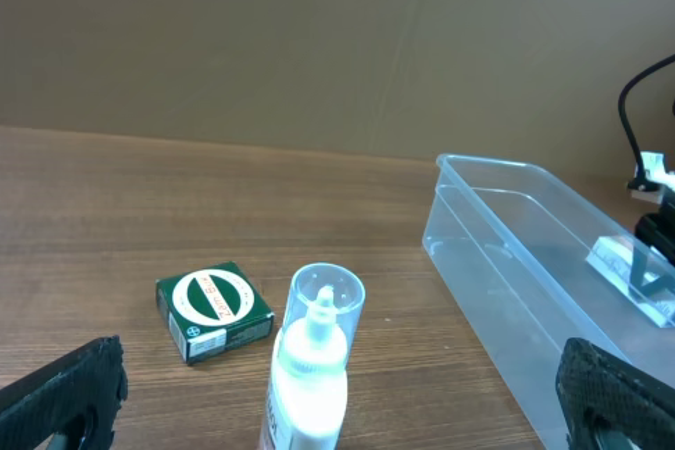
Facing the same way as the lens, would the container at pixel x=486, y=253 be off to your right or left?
right
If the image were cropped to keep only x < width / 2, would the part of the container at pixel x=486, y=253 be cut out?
yes
